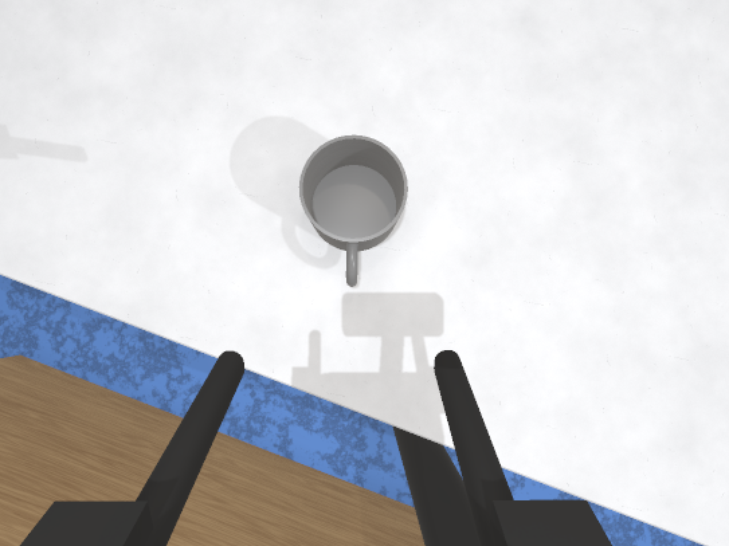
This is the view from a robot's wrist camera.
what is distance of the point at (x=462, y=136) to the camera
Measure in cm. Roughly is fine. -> Close to 44 centimetres.
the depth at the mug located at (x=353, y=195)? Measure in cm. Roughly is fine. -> Around 43 centimetres.
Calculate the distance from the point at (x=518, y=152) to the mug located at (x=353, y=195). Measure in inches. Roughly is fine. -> Somewhere around 7 inches.
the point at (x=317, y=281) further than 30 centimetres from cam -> Yes
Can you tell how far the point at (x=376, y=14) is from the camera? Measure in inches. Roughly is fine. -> 18 inches or so.
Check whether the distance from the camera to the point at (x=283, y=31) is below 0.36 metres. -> No
